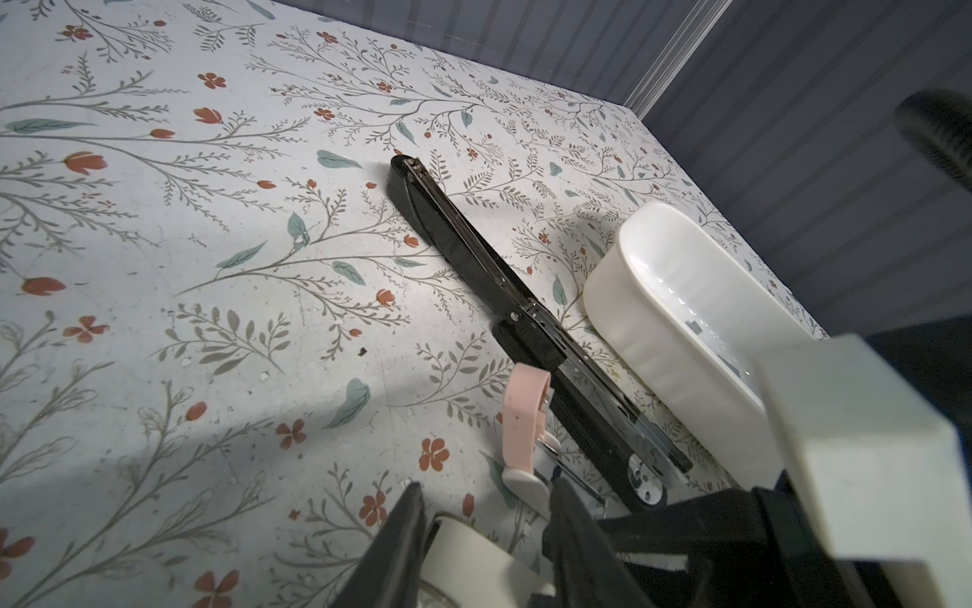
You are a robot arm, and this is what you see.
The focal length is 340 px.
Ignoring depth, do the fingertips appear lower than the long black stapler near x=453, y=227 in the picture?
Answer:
Yes
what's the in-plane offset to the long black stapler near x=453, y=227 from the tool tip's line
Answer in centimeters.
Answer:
2.0 centimeters left, then 2.5 centimeters up
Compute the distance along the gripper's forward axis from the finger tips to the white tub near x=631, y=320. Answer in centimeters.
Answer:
16.0 centimeters
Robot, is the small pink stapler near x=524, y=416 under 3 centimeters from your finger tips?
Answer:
No
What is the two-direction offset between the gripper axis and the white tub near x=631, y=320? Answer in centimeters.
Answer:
11.1 centimeters right, then 3.7 centimeters down
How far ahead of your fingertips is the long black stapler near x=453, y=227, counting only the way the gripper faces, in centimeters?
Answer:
17.6 centimeters
